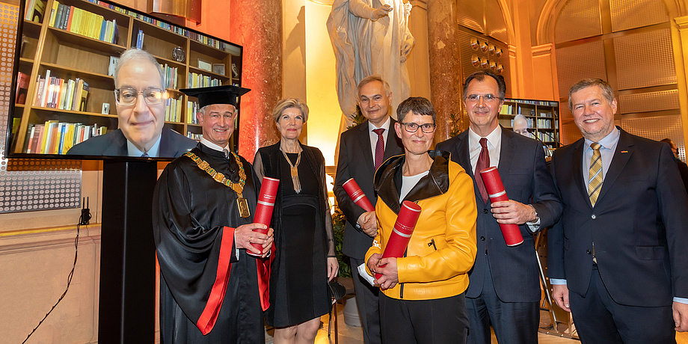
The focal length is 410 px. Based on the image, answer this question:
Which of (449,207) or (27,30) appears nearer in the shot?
(449,207)

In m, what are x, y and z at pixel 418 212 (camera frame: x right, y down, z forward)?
(0.29, 0.15, 1.58)

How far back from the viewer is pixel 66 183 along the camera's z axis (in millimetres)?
3094

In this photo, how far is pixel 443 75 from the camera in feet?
24.4

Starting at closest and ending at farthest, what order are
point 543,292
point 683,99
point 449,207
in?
1. point 449,207
2. point 543,292
3. point 683,99

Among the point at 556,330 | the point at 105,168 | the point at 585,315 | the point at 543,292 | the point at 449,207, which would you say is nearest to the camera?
the point at 449,207

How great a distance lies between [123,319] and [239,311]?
0.81m

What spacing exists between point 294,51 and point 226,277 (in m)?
4.20

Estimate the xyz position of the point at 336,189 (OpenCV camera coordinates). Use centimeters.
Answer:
(-5, 12, 276)

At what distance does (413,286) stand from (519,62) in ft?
36.5

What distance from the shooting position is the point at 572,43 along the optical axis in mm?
11000

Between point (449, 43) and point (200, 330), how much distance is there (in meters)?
6.79

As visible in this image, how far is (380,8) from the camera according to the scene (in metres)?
4.55

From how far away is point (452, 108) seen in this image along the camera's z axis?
7348 mm

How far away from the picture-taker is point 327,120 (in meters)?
6.25

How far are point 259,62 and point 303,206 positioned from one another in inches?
85.4

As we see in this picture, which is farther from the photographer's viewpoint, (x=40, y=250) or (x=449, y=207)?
(x=40, y=250)

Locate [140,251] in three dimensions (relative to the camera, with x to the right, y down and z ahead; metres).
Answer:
(-1.26, 0.49, 2.56)

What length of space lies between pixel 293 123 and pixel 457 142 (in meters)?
1.03

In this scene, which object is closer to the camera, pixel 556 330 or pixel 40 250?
pixel 40 250

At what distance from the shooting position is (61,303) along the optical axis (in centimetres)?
305

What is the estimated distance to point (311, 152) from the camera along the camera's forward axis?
2842 millimetres

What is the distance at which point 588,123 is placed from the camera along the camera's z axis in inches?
82.4
